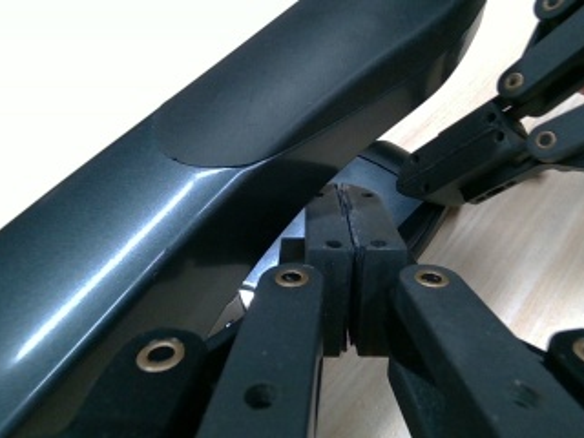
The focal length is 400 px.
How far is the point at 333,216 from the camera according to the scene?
9.4 centimetres

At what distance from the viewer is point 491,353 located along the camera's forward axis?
0.052m

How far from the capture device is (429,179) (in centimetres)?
12.9

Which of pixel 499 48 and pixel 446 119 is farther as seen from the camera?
pixel 499 48

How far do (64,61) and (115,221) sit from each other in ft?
0.835

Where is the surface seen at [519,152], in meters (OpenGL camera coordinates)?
(0.066, 0.019, -0.111)

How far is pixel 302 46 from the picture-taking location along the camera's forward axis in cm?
7.9

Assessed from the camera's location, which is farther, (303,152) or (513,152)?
(513,152)

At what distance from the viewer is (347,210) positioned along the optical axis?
0.318ft

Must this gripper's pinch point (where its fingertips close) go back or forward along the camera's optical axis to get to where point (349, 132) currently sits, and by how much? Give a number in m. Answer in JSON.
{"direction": "back", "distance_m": 0.030}

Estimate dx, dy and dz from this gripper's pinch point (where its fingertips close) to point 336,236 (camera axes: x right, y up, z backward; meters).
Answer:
(-0.006, -0.002, 0.028)

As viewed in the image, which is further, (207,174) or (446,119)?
(446,119)

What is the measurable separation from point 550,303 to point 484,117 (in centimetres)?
7.3

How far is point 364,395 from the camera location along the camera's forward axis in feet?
0.415

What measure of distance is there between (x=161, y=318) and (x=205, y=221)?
0.018m

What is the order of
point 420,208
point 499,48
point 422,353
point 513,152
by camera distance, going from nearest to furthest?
point 422,353 < point 513,152 < point 420,208 < point 499,48

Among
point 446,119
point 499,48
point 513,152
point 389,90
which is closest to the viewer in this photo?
point 389,90

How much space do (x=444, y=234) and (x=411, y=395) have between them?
0.103m

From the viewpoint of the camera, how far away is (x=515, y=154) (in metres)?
0.111

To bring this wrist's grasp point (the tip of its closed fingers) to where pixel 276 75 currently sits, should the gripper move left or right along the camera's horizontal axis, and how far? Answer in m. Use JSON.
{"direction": "left", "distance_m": 0.018}

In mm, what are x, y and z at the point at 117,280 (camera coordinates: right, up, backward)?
(-27, -10, -63)

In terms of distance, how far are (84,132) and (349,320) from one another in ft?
0.648

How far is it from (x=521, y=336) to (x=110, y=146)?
0.449ft

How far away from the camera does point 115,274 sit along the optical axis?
0.063 meters

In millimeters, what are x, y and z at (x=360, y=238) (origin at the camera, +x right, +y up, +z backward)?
(14, -4, -81)

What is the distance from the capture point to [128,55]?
262 millimetres

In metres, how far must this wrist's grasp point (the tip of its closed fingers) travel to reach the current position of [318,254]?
0.034
